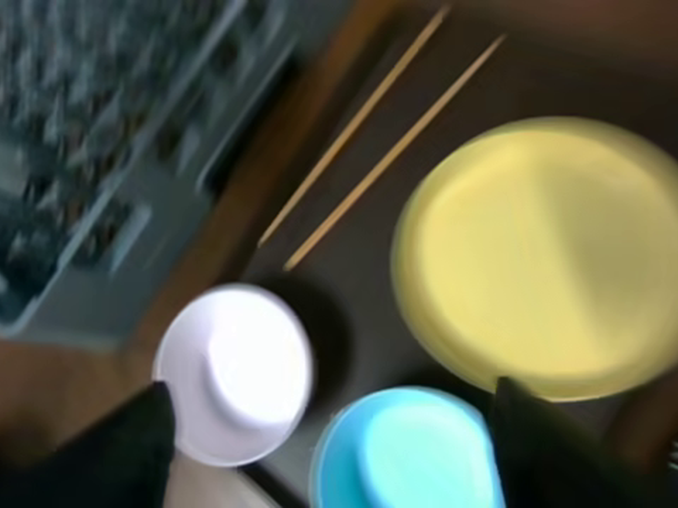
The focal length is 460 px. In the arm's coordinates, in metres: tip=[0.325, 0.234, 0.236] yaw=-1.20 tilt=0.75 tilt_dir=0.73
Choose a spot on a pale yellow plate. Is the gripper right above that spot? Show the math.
Pale yellow plate: pixel (558, 260)
Spot straight below the gripper: (425, 390)
Gap right in the image ≈ 0.090 m
Gap up in the image ≈ 0.085 m
Image right, in the arm's axes = (cos(yaw), sin(yaw)) = (cos(-1.20), sin(-1.20)) = (0.362, -0.932)
Image up, in the arm's axes = (-sin(yaw), cos(yaw)) = (0.932, 0.362)
Move = gap right × image right + gap up × image up = 0.090 × (0.362, -0.932) + 0.085 × (0.932, 0.362) = (0.112, -0.053) m
New position = tip + move = (0.325, 0.234) + (0.112, -0.053) = (0.437, 0.181) m
Length of the move = √(0.112² + (-0.053)²) = 0.124 m
Lined up (within 0.02 m)? 0.124 ≥ 0.02, so no
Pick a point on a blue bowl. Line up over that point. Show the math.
Blue bowl: pixel (404, 452)
Spot straight below the gripper: (425, 390)
Gap right in the image ≈ -0.019 m
Gap up in the image ≈ -0.041 m
Image right, in the arm's axes = (cos(yaw), sin(yaw)) = (cos(-1.20), sin(-1.20)) = (0.362, -0.932)
Image up, in the arm's axes = (-sin(yaw), cos(yaw)) = (0.932, 0.362)
Move = gap right × image right + gap up × image up = -0.019 × (0.362, -0.932) + (-0.041) × (0.932, 0.362) = (-0.045, 0.003) m
New position = tip + move = (0.325, 0.234) + (-0.045, 0.003) = (0.280, 0.237) m
Length of the move = √((-0.045)² + 0.003²) = 0.045 m
Lined up before moving (within 0.02 m)? 0.045 ≥ 0.02, so no
